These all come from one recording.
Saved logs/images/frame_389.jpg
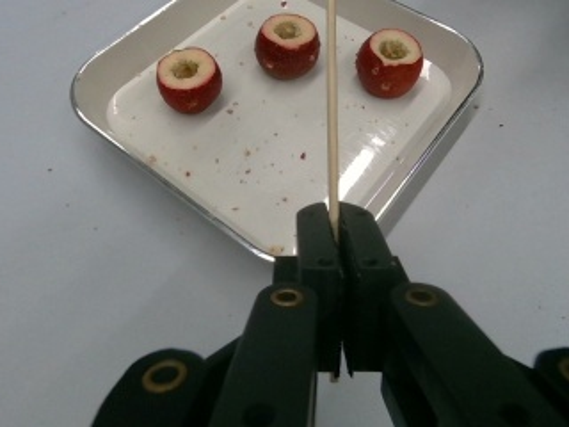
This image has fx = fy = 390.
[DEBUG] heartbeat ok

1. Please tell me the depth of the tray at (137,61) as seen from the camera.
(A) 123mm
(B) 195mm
(B)
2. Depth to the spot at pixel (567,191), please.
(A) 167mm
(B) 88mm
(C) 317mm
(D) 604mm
(A)
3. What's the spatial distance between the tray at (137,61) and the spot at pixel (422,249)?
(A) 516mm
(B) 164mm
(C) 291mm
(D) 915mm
(B)
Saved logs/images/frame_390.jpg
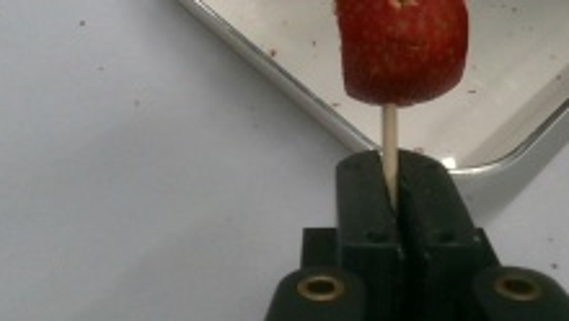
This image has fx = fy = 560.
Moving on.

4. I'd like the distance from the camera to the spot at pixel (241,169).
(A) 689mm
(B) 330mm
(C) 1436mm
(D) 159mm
(D)
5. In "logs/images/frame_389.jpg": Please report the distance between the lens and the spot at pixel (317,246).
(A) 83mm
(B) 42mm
(A)
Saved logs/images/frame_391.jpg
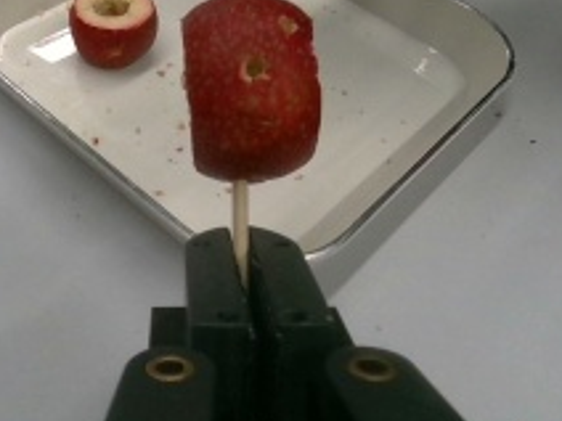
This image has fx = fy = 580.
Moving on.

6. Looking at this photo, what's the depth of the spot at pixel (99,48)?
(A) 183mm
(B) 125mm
(A)
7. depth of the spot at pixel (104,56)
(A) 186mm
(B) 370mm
(A)
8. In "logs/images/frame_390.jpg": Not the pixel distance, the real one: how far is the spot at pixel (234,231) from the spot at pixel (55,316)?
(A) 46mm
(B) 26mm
(A)
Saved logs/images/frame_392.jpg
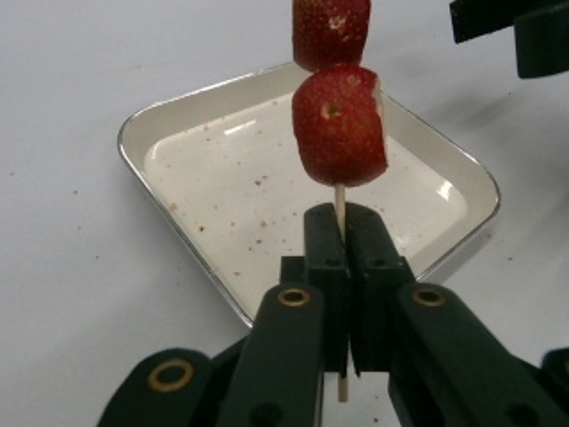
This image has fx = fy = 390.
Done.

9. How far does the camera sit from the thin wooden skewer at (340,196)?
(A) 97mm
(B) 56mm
(A)
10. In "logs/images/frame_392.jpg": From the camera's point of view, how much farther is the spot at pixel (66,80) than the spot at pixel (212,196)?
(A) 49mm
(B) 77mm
(A)
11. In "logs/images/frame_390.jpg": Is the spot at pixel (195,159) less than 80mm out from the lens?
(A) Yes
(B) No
(B)
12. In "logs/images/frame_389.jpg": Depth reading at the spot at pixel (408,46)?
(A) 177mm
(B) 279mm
(A)
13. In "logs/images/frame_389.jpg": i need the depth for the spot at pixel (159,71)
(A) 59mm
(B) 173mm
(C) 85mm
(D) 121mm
(B)
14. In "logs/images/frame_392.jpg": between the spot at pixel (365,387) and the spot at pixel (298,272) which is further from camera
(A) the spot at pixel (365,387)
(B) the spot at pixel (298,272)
(A)
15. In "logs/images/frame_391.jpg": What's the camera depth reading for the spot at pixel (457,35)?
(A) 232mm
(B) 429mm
(A)
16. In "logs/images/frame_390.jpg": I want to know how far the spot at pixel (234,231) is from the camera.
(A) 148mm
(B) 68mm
(A)
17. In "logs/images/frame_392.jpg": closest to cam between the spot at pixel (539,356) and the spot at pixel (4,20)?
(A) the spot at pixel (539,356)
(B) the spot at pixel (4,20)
(A)
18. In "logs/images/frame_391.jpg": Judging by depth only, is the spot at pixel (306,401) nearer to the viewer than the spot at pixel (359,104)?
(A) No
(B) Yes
(B)
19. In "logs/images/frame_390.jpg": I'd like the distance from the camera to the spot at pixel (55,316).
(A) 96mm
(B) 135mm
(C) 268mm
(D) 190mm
(B)
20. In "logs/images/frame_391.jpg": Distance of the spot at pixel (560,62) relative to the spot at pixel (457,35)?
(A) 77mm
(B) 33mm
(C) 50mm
(C)
